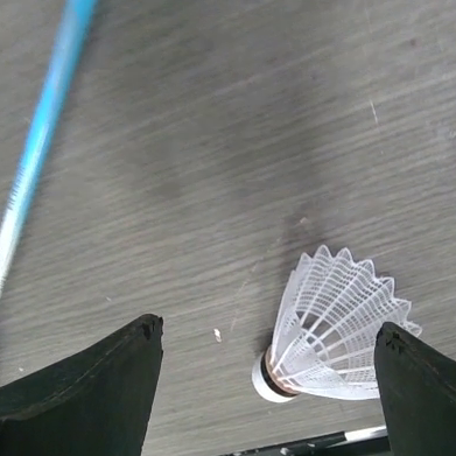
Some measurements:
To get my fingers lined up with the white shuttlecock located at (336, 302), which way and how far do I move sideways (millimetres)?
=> Right by 30 millimetres
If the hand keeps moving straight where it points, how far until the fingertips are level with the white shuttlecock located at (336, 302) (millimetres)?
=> 37 millimetres
